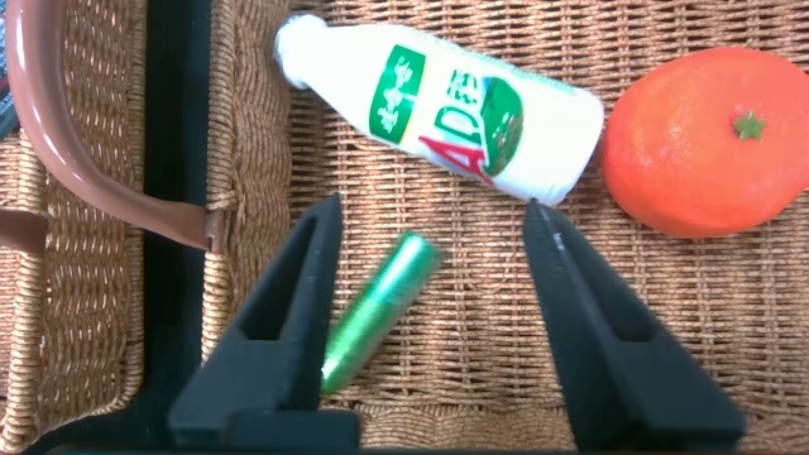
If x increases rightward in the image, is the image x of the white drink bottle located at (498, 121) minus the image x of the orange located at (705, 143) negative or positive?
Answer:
Negative
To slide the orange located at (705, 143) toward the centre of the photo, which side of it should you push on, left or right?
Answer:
Right
